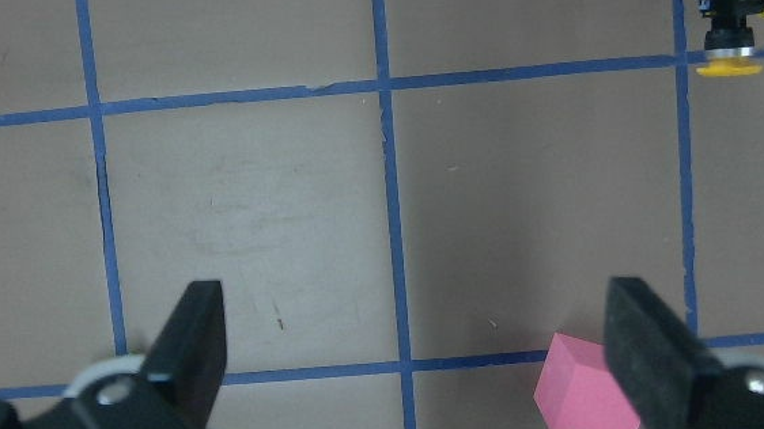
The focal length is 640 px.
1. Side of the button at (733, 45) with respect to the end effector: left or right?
Right for the button at (733, 45).
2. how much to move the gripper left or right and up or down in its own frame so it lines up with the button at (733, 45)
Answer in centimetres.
Go 19.2 centimetres to the right and 4.8 centimetres up.
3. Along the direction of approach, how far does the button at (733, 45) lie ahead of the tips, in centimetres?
I'd say 22.2 centimetres.
